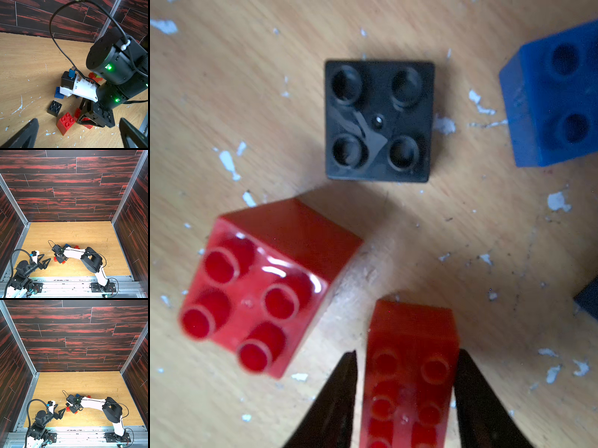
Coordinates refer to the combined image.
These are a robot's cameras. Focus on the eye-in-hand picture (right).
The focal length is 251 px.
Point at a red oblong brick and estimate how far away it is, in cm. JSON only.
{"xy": [409, 337], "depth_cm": 8.1}
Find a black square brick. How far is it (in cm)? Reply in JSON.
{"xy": [380, 120], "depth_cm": 7.1}
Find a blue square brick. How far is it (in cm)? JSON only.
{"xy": [578, 86], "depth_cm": 6.8}
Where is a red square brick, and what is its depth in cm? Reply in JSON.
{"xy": [264, 294], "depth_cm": 5.8}
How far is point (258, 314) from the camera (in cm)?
6.3
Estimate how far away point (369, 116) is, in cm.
7.1
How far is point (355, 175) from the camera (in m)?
0.07
